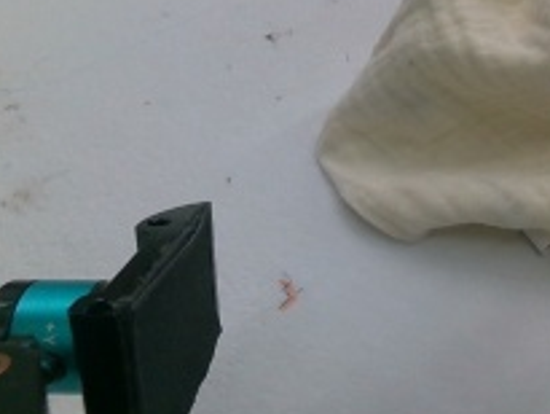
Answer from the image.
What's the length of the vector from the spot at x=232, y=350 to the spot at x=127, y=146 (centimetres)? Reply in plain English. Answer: The actual distance between the spot at x=232, y=350 and the spot at x=127, y=146 is close to 10.0 centimetres.
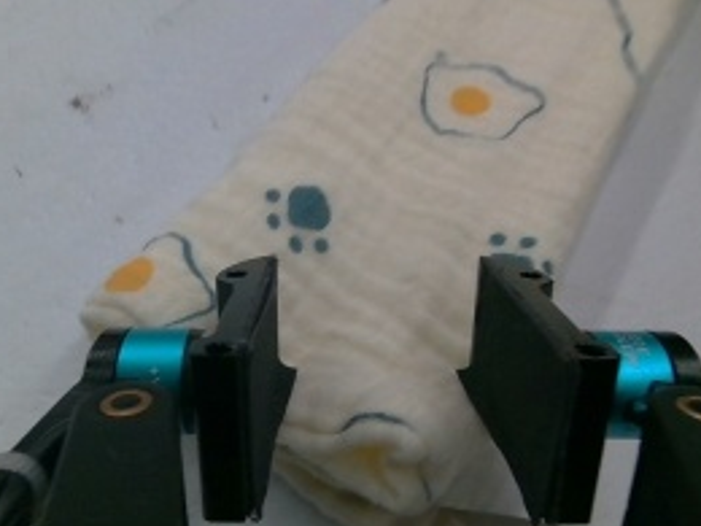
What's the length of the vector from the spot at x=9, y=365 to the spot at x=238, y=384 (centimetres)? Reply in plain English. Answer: The actual distance between the spot at x=9, y=365 and the spot at x=238, y=384 is close to 7.7 centimetres.
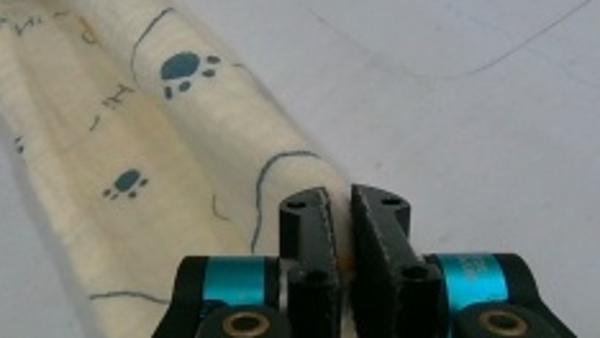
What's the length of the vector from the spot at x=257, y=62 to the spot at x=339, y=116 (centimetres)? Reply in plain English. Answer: The actual distance between the spot at x=257, y=62 and the spot at x=339, y=116 is close to 4.9 centimetres.
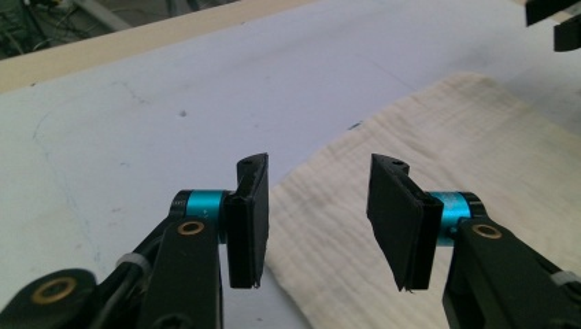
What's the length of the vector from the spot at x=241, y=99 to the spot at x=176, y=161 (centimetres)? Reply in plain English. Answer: The actual distance between the spot at x=241, y=99 and the spot at x=176, y=161 is close to 8.0 centimetres.
